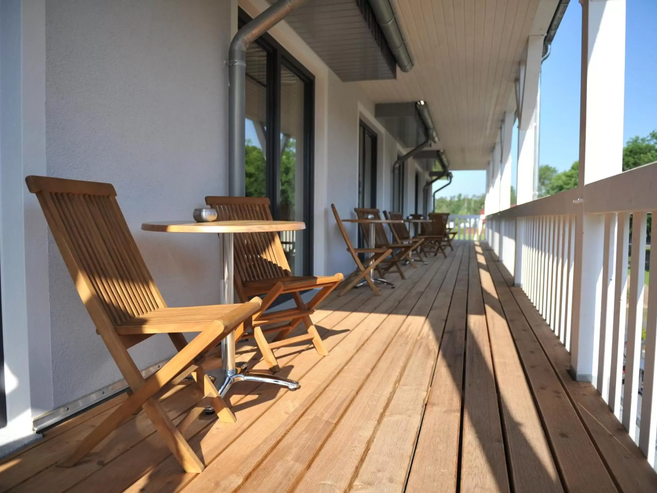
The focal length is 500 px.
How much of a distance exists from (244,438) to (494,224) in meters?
10.1

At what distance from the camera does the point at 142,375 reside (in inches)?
83.6

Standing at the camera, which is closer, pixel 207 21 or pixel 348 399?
pixel 348 399

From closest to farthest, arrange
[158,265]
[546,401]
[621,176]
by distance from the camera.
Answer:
[621,176], [546,401], [158,265]

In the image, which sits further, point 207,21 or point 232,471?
point 207,21

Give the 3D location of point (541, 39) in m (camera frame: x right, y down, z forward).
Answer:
(1.97, -1.91, 4.54)

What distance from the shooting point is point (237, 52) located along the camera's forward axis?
2.72 metres

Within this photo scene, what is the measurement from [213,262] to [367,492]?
5.85 ft

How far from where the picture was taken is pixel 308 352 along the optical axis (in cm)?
256

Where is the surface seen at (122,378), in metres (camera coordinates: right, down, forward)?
(-0.83, 0.53, 2.02)

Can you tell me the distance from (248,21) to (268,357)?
7.82ft

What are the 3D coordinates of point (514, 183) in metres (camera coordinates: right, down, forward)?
(2.20, -0.74, 5.80)

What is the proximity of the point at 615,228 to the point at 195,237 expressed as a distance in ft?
6.30

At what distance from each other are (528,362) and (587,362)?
0.32 m

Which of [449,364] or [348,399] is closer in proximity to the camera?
[348,399]

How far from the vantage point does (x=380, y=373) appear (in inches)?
86.8

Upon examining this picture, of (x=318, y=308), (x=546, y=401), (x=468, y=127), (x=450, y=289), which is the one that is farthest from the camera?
(x=468, y=127)

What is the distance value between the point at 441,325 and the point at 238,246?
4.73 ft

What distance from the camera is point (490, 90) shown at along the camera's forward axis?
656cm

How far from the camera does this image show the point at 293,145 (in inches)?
173

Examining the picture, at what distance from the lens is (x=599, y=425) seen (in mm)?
1649

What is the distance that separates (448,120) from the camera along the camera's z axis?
871 centimetres

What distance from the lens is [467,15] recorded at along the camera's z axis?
407 centimetres
